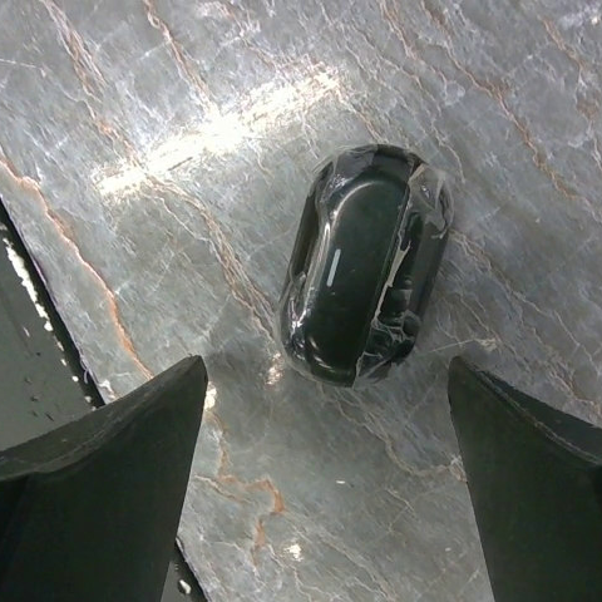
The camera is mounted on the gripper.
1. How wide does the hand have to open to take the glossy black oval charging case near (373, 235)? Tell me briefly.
To fit around the glossy black oval charging case near (373, 235), the fingers should spread 38mm.
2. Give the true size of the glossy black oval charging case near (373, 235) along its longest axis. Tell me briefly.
Measured along its longest side, the glossy black oval charging case near (373, 235) is about 65mm.
